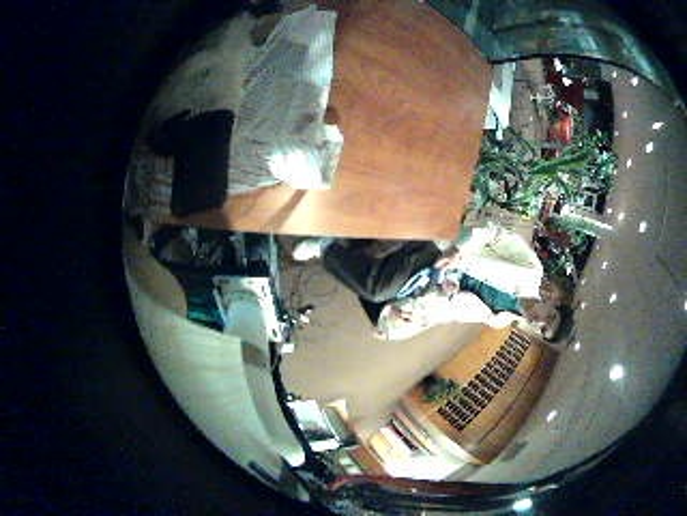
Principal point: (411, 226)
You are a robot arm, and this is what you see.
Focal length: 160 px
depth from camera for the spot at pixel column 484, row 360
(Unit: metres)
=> approx. 3.539 m
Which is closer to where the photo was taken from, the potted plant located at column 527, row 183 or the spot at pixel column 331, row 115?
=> the spot at pixel column 331, row 115
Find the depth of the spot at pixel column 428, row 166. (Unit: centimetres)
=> approx. 34.2 cm
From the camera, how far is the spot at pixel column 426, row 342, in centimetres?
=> approx. 233.8 cm
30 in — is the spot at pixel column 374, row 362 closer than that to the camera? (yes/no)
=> no
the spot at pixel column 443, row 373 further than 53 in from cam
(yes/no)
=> yes
